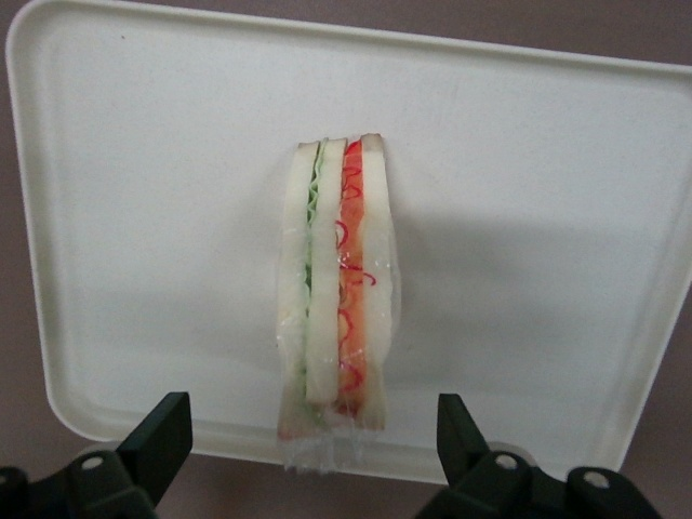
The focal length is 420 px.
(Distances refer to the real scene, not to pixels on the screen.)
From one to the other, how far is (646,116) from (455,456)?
0.207 metres

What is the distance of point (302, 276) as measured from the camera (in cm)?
18.5

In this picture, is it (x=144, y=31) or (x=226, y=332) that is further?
(x=226, y=332)

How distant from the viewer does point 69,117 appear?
232mm

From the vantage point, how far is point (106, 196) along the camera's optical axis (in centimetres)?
24.5

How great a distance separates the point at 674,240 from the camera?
0.773 ft

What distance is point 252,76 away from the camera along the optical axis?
0.729 ft

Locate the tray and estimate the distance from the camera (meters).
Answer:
(131,161), 0.238 meters

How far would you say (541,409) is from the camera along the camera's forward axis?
271mm

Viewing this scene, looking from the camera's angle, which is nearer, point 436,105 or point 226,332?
point 436,105

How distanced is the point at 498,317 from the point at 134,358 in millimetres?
235

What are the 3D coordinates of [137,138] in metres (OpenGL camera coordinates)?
(-0.119, 0.071, -0.234)

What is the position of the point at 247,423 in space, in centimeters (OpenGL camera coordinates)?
(-7.0, -10.8, -28.5)

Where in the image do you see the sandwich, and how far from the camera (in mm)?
[334,288], 180 mm

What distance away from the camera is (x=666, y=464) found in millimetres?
280

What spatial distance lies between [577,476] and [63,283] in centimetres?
28.7

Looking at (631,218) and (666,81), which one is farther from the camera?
(631,218)

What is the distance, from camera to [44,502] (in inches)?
3.84

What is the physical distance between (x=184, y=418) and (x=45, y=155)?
0.188 m
